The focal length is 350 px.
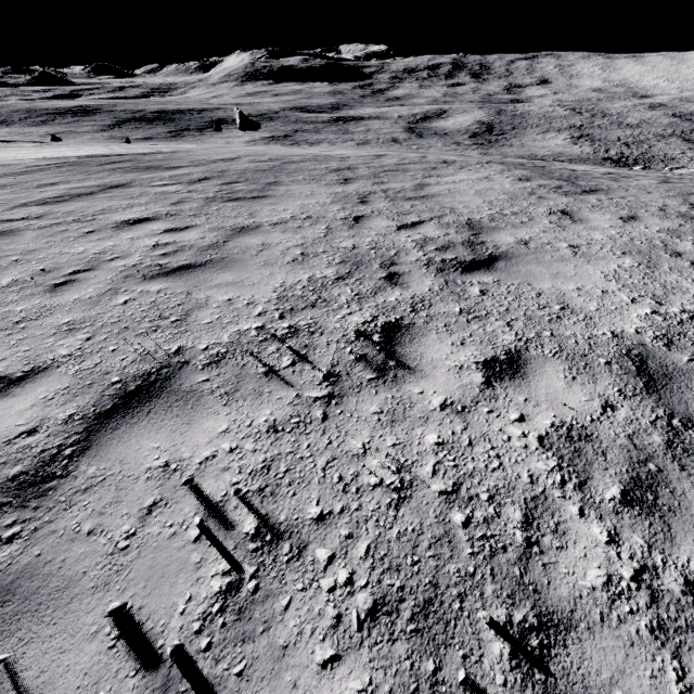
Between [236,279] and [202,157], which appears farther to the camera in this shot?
[202,157]

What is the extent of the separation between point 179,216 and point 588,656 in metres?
7.88

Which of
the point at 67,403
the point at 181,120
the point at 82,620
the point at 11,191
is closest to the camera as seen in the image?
the point at 82,620

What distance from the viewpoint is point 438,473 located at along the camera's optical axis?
210 cm

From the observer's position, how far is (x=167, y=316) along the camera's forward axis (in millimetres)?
3686

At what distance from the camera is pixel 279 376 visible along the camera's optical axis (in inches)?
113

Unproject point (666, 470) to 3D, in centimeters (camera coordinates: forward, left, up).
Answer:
(211, -194, -75)

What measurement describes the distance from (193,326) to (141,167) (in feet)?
38.3

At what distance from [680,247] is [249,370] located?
6.40 meters

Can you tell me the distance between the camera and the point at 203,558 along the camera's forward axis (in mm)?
1719

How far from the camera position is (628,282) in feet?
13.9

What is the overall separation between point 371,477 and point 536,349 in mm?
2044

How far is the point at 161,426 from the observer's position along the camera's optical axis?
2.43 meters

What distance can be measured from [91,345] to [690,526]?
4.53 metres

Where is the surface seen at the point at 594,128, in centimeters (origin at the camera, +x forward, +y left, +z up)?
(7544, -5387, 4750)

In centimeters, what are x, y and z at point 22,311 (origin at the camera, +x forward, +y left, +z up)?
(376, 352, 38)

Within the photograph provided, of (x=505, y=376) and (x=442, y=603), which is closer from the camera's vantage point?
(x=442, y=603)

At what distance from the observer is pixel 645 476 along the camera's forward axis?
2072 mm

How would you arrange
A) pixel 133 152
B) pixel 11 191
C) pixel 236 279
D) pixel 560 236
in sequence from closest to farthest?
1. pixel 236 279
2. pixel 560 236
3. pixel 11 191
4. pixel 133 152

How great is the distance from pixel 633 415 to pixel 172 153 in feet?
63.4

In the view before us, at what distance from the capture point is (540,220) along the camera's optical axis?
649cm

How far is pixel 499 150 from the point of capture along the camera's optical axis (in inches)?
2392

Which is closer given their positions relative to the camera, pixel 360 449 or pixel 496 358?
pixel 360 449
